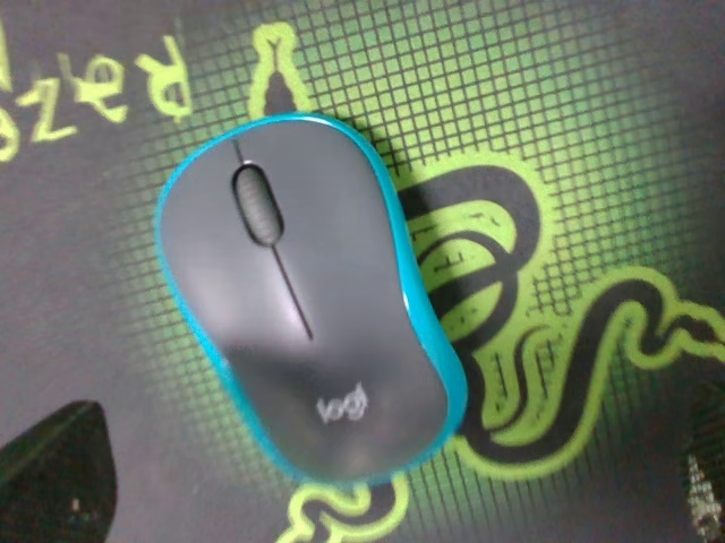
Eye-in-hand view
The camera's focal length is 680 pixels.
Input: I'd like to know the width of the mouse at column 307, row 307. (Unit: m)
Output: Roughly 0.048 metres
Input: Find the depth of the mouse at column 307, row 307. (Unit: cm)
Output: Roughly 14.0 centimetres
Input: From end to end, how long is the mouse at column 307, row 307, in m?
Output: Roughly 0.081 metres
